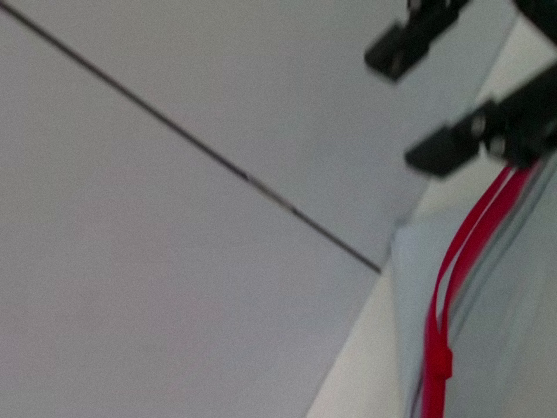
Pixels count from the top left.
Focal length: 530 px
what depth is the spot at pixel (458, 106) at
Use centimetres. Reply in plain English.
Seen from the camera, the spot at pixel (458, 106) lies at a depth of 44.8 centimetres.
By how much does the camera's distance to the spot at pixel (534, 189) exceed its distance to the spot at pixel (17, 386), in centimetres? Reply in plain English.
The camera's distance to the spot at pixel (534, 189) is greater than its distance to the spot at pixel (17, 386) by 6.7 centimetres.
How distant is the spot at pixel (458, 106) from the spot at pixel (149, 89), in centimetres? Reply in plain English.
The distance from the spot at pixel (149, 89) to the spot at pixel (458, 106) is 26.8 centimetres.
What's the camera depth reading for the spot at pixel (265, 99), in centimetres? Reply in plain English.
The camera is separated from the spot at pixel (265, 99) by 34.6 centimetres.
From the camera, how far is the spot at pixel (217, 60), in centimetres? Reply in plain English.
Relative to the camera, the spot at pixel (217, 60) sits at a depth of 32.2 centimetres.
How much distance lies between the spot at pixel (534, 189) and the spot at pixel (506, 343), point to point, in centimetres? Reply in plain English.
The spot at pixel (534, 189) and the spot at pixel (506, 343) sit about 11.0 centimetres from each other.
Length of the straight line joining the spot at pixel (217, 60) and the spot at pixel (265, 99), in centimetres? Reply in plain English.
A string stretched from the spot at pixel (217, 60) to the spot at pixel (265, 99) would measure 4.2 centimetres.
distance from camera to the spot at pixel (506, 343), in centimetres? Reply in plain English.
Relative to the camera, the spot at pixel (506, 343) sits at a depth of 34.6 centimetres.
